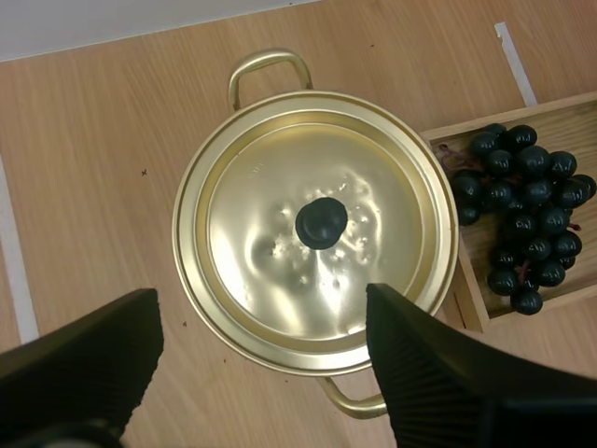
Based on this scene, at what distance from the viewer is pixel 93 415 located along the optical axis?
0.270ft

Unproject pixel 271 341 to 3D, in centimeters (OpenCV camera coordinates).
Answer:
(-1.9, 6.7, 20.6)

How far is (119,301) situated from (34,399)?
38 millimetres

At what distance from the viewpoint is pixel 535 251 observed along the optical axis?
10.20 inches

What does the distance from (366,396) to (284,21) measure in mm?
320

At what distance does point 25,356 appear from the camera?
0.070 meters

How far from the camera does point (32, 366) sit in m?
0.066

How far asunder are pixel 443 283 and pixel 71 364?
0.642 ft

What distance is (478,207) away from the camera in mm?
273

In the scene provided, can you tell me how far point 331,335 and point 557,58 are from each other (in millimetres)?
341

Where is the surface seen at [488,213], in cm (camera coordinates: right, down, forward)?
(15.1, -0.8, 29.8)

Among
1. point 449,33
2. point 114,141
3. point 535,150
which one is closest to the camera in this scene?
point 535,150

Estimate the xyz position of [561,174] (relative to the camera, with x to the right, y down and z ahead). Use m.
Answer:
(0.179, -0.034, 0.251)

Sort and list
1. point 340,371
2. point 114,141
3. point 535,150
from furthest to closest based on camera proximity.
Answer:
point 114,141 → point 535,150 → point 340,371

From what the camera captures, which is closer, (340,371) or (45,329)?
(340,371)

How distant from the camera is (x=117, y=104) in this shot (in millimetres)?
291

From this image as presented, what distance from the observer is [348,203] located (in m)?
0.219

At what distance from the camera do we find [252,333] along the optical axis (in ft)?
0.671

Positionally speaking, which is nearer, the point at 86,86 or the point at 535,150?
the point at 535,150

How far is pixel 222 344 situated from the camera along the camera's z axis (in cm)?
26.9

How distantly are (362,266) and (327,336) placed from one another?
0.149 feet

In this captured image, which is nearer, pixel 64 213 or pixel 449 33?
pixel 64 213

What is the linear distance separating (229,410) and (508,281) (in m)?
0.223
